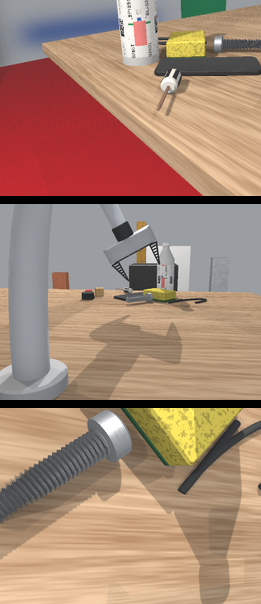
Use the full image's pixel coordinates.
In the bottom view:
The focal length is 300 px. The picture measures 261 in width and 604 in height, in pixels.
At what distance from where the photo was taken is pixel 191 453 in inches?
7.87

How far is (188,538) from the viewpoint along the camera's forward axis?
25.0cm

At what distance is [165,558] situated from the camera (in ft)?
0.794

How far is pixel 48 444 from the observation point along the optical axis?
0.634ft

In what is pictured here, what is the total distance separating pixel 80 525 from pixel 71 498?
20 mm

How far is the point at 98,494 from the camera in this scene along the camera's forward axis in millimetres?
211

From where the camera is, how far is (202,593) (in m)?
0.263

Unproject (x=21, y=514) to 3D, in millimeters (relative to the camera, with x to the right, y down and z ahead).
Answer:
(-69, 5, 191)

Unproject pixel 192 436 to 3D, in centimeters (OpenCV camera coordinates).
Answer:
(4.2, -4.7, 19.9)

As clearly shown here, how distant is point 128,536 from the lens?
225 millimetres

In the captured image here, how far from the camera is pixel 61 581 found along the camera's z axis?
20.7cm

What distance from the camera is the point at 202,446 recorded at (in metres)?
0.203

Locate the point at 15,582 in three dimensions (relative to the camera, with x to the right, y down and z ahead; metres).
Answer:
(-0.074, 0.050, 0.194)
